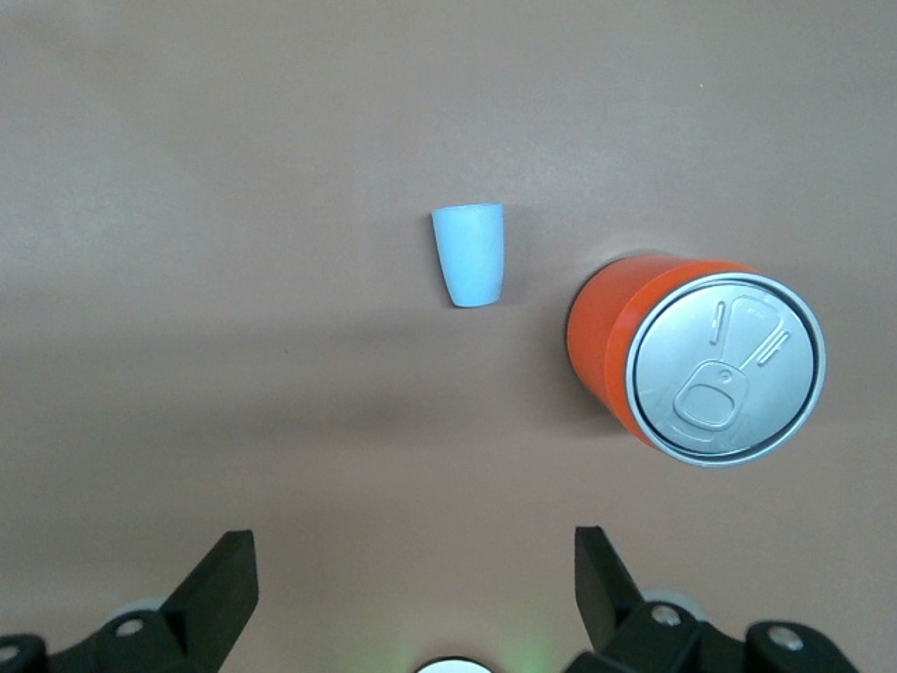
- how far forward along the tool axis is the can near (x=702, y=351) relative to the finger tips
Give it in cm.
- Still 28.1 cm.
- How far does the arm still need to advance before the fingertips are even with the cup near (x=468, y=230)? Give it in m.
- Something like 0.404 m.
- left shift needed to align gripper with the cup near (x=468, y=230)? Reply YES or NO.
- NO
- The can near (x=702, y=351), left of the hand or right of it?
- Pretty sure it's right.
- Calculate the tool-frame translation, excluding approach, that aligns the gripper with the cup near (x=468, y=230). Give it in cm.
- It's 3.2 cm to the right and 12.3 cm up in the gripper's frame.
